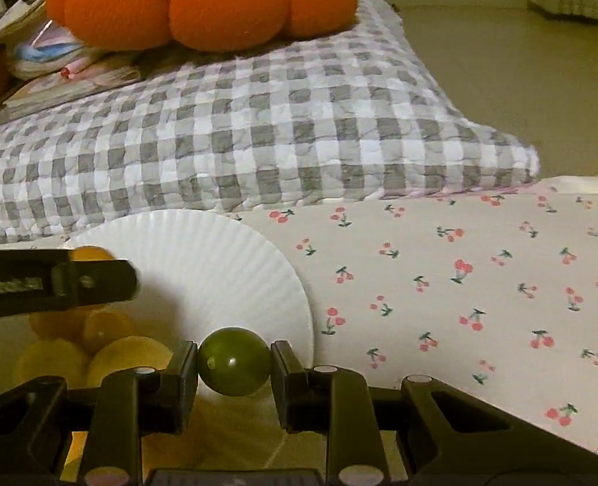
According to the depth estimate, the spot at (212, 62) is 38.9 cm from the camera.
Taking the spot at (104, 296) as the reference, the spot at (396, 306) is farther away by 9.6 cm.
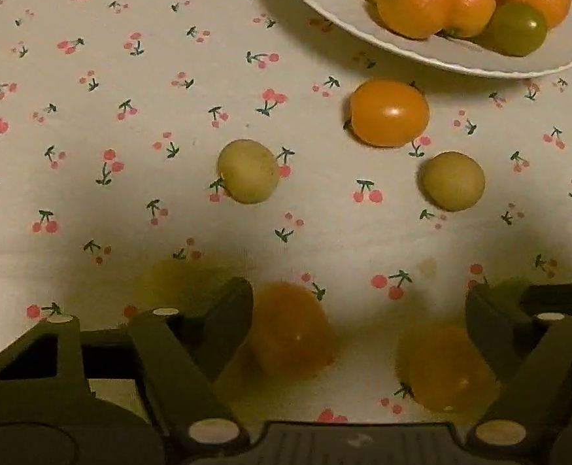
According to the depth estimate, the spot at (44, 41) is 24.7 cm from the camera.
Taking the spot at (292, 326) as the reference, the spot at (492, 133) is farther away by 6.6 cm.
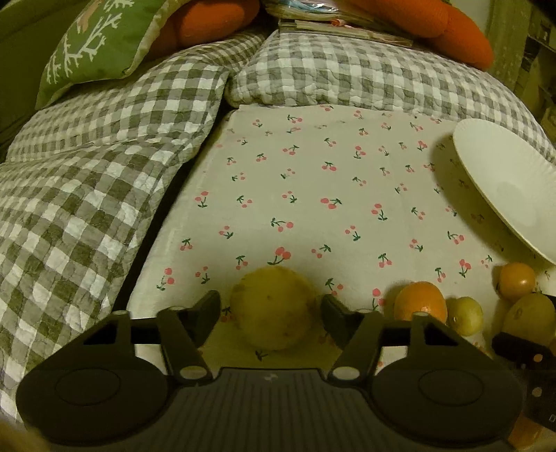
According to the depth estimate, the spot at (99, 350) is 6.1 cm from the camera.
